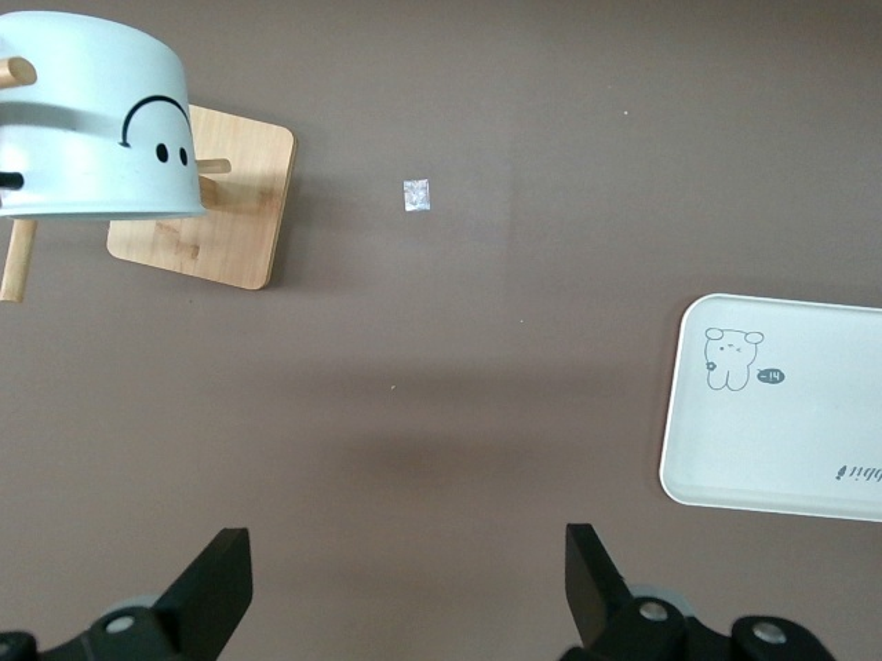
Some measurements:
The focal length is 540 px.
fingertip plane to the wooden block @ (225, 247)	37 centimetres
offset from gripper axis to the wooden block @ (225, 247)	21 centimetres to the left, then 12 centimetres up
